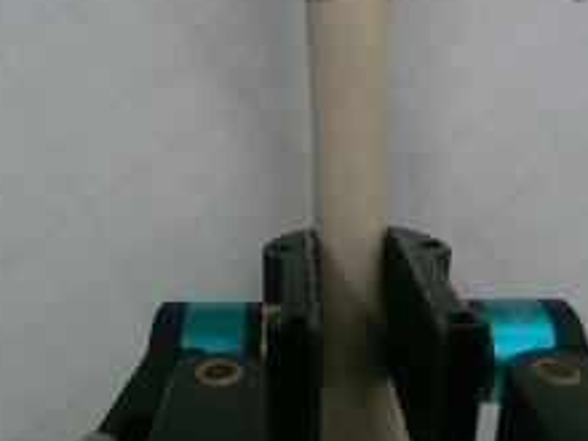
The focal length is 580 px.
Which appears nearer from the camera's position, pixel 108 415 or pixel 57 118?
pixel 108 415

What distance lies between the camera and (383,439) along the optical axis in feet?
0.294

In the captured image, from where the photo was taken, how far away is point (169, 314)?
8.3cm

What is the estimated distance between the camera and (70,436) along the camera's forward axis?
0.386 ft

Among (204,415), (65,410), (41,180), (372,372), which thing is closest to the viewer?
(204,415)

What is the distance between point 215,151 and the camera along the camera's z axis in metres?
0.136

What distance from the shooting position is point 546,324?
0.078 m

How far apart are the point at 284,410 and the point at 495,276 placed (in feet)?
0.199

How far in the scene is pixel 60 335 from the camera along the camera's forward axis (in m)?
0.127

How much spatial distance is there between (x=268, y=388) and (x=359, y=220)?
0.038 metres

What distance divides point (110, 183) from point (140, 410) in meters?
0.079

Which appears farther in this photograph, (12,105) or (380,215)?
(12,105)

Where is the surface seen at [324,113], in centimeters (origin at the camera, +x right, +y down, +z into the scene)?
(0.5, -1.7, 9.6)

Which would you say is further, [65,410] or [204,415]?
[65,410]

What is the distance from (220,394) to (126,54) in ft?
0.370

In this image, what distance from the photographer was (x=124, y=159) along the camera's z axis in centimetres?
14.0

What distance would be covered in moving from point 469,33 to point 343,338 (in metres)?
0.083

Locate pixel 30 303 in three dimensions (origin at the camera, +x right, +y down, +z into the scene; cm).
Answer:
(-6.0, 1.9, 13.0)

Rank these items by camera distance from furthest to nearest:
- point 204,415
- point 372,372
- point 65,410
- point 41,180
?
point 41,180, point 65,410, point 372,372, point 204,415

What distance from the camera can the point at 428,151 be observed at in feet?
0.418

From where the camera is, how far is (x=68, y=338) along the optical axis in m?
0.126

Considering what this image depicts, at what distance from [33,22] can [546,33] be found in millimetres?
131

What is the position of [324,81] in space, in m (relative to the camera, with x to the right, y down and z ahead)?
(0.005, -0.022, 0.096)
